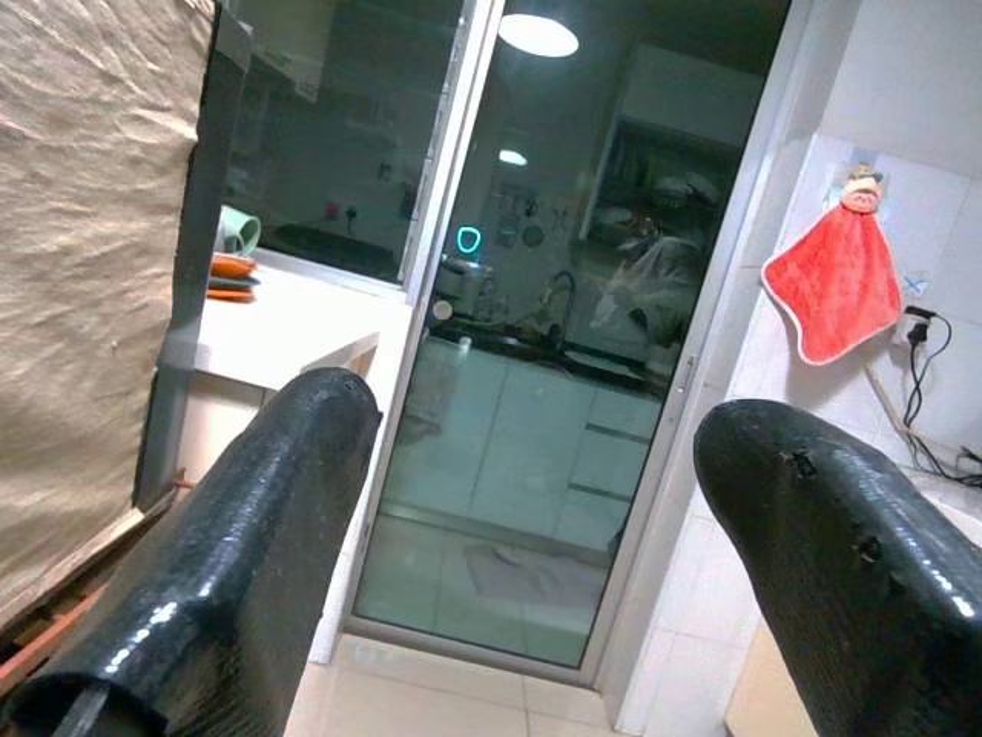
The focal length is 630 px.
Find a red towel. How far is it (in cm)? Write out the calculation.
Location: (837, 283)
Opposite edges: (814, 223), (880, 332)
Apparent span = √((880 − 814)² + (332 − 223)²) = 127 px
True span ≈ 21.2 cm
Depth = focal length × true span / apparent span = 630 × 21.2 / 127 = 105.2 cm
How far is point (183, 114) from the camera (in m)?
0.439
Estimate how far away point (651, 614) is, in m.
1.213
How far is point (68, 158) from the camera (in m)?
0.349
